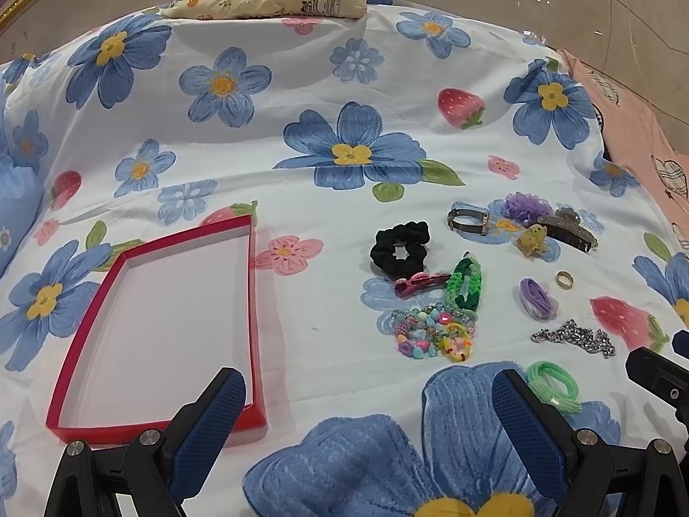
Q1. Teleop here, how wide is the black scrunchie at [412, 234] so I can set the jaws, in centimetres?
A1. Somewhere near 5.9 cm.

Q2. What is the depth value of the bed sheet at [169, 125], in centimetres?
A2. 44.8 cm.

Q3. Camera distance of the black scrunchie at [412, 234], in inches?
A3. It's about 12.9 in away.

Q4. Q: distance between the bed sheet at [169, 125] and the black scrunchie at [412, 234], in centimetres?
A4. I get 51.3 cm.

